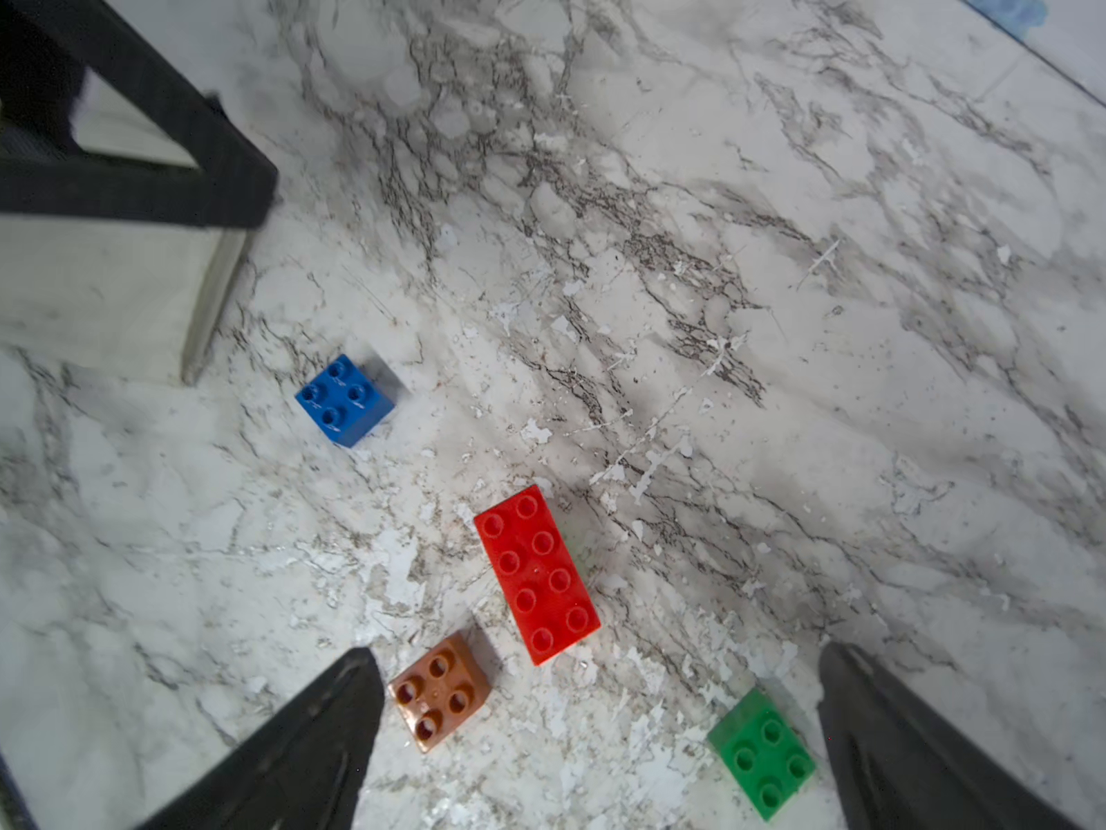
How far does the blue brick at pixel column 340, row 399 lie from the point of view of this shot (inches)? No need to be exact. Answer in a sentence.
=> The blue brick at pixel column 340, row 399 appears at a camera distance of 9 inches.
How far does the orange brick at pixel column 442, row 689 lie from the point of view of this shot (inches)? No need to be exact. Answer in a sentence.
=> The orange brick at pixel column 442, row 689 appears at a camera distance of 8 inches.
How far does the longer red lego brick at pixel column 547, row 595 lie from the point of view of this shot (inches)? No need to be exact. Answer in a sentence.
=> The longer red lego brick at pixel column 547, row 595 appears at a camera distance of 8 inches.
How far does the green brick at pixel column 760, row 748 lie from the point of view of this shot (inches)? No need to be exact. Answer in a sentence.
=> The green brick at pixel column 760, row 748 appears at a camera distance of 8 inches.
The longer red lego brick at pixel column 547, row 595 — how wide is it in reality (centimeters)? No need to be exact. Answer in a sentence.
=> To fit around the longer red lego brick at pixel column 547, row 595, the fingers should spread 3 centimeters.
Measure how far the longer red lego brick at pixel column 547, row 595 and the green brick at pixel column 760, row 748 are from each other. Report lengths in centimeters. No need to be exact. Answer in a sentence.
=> The distance from the longer red lego brick at pixel column 547, row 595 to the green brick at pixel column 760, row 748 is 11 centimeters.
